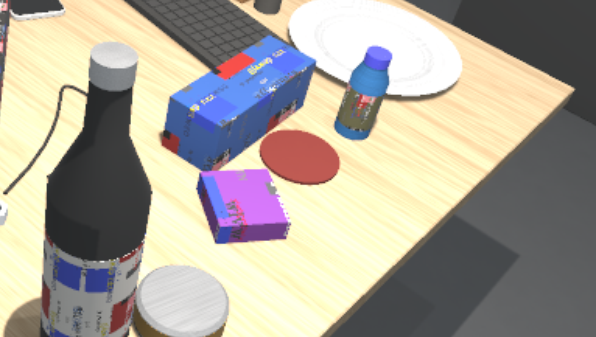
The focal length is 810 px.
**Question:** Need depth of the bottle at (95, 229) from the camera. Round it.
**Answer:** ~54 cm

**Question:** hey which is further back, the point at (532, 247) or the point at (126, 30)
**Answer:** The point at (532, 247)

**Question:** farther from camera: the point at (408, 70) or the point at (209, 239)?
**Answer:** The point at (408, 70)

